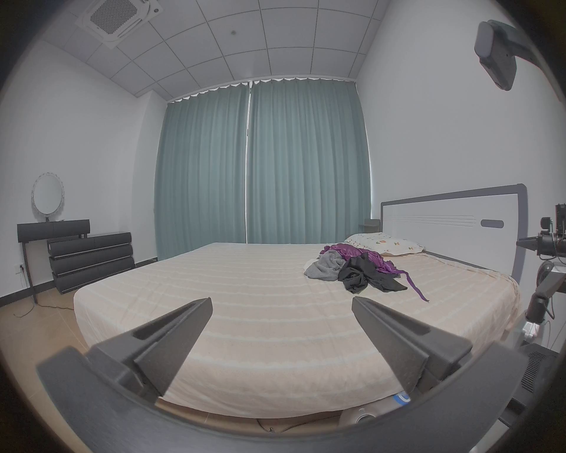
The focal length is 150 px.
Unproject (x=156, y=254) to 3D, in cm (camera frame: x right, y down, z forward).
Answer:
(-212.9, 46.9, 210.3)

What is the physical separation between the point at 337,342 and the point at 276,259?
2.458 feet

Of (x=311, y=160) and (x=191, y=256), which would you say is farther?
(x=311, y=160)

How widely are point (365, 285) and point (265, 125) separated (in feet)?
7.247

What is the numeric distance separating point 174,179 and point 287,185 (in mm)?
1777

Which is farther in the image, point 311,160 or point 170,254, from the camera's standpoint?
point 170,254

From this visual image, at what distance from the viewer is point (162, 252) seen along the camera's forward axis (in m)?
2.132

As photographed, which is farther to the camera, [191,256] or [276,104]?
[276,104]

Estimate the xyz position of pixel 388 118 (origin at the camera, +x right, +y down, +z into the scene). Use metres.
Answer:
(1.168, -1.189, 1.253)

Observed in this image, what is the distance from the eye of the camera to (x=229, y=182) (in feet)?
6.502

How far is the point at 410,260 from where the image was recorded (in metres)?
0.822

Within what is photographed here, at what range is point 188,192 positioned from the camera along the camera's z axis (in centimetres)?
202.7

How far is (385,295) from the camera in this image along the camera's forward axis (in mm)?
478

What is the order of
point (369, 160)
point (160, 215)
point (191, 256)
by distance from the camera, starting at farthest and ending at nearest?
point (160, 215) → point (369, 160) → point (191, 256)

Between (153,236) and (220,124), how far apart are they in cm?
207.2

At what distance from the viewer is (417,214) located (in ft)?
3.316

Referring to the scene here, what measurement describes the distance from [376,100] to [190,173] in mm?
2735

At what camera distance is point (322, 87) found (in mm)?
1801

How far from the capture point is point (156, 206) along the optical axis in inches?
81.81

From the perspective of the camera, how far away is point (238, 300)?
0.500 meters

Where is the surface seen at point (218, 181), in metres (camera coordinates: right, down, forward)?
(-0.894, -0.630, 1.988)

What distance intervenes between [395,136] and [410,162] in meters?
0.385

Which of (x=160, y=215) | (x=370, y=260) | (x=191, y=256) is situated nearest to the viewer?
(x=370, y=260)
